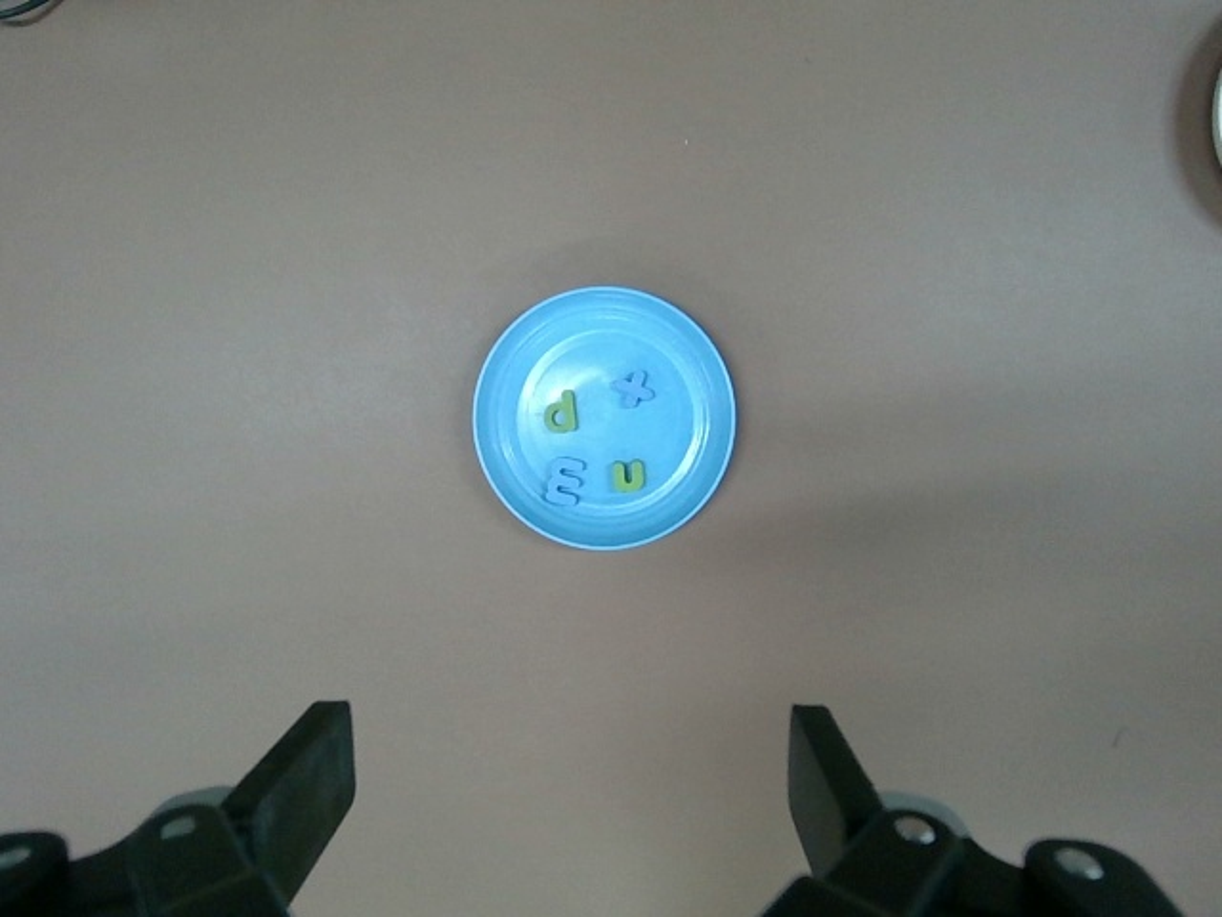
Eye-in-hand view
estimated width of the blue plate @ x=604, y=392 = 19.9 centimetres.
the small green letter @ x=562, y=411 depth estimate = 58.0 centimetres.
